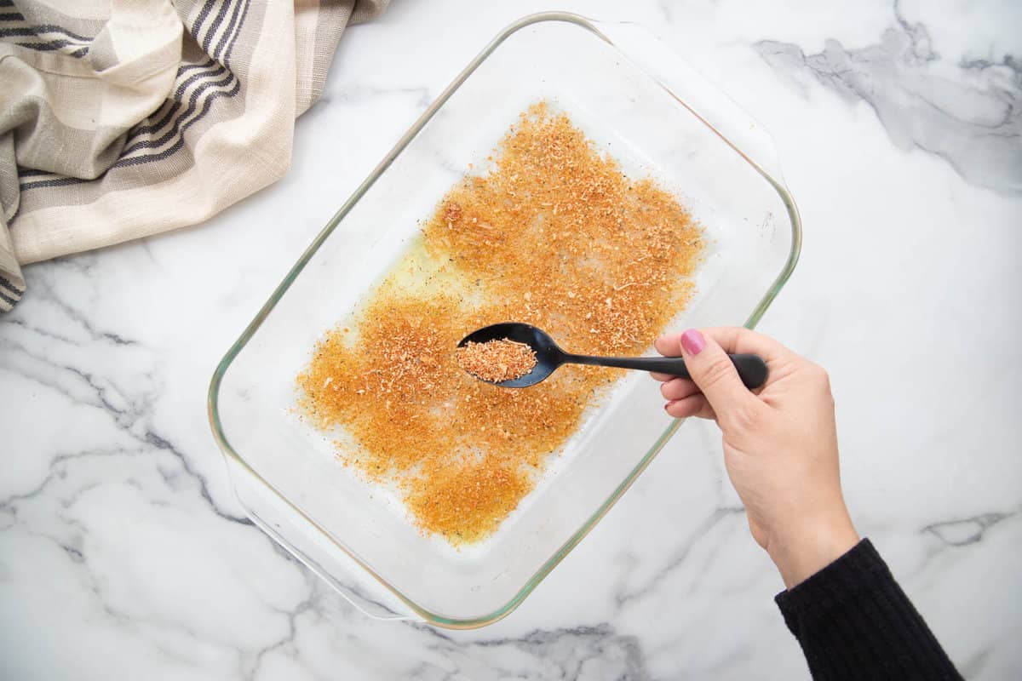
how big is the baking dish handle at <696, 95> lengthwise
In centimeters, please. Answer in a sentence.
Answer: In real life, the baking dish handle at <696, 95> is about 14.4 cm long.
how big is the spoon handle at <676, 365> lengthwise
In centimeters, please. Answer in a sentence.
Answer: In real life, the spoon handle at <676, 365> is about 10.4 cm long.
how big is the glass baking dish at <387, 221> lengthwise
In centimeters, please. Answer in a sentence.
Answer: In real life, the glass baking dish at <387, 221> is about 37.4 cm long.
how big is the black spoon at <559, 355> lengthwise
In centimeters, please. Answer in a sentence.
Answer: In real life, the black spoon at <559, 355> is about 17.4 cm long.
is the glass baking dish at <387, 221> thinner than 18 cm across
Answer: no
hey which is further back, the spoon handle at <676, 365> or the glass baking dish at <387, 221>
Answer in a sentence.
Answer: Measured from the camera, the farther of the spoon handle at <676, 365> and the glass baking dish at <387, 221> is the glass baking dish.
